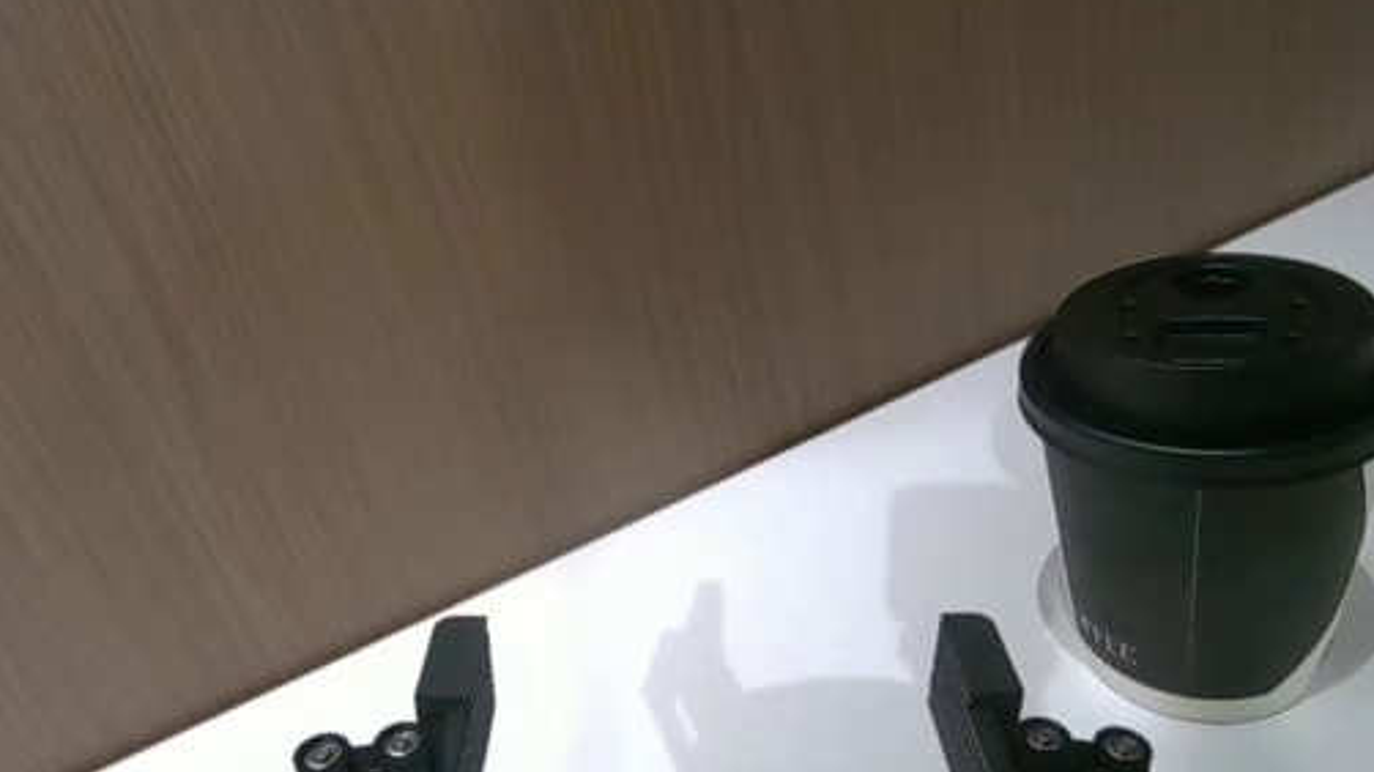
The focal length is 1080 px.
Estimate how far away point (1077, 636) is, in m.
0.311
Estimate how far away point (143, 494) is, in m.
0.337
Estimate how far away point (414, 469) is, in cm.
37.7
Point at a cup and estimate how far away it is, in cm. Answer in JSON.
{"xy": [1219, 403], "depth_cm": 22.7}
